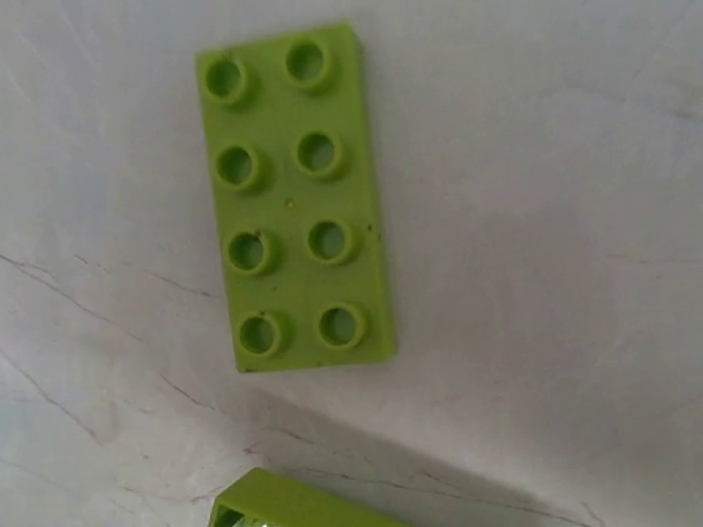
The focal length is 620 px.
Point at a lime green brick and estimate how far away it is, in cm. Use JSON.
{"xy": [283, 99], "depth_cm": 11.7}
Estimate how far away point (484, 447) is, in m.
0.126
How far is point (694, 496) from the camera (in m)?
0.118
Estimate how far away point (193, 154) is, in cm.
13.1
